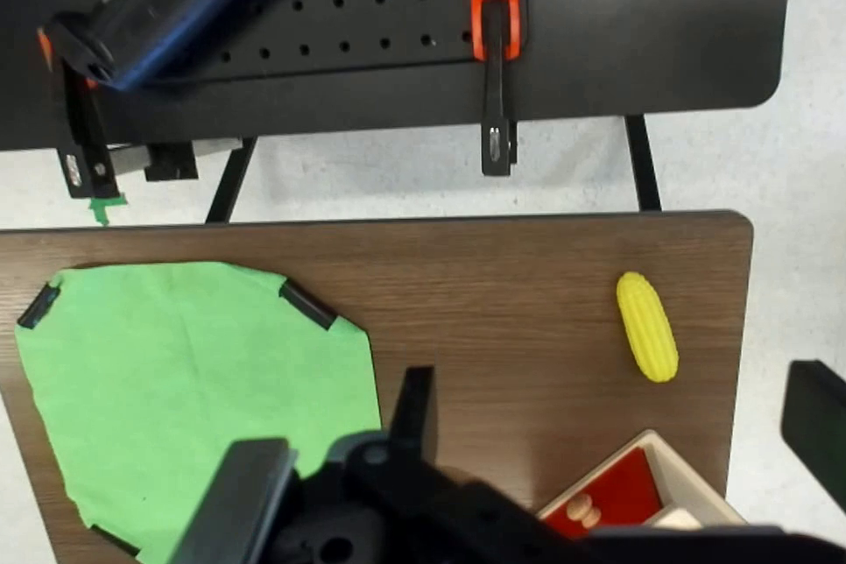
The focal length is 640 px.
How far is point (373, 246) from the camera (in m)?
0.500
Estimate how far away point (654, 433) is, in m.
0.538
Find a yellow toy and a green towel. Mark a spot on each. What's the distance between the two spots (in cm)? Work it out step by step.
Yellow toy: pixel (638, 300), depth ≈ 48.4 cm
Green towel: pixel (179, 364), depth ≈ 53.3 cm
Gap across the image ≈ 37.4 cm
Depth gap = 53.3 - 48.4 = 4.9 cm
Distance = sqrt(gap across the image^2 + depth gap^2) = sqrt(37.4^2 + 4.9^2) = 37.7 cm
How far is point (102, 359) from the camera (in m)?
0.533
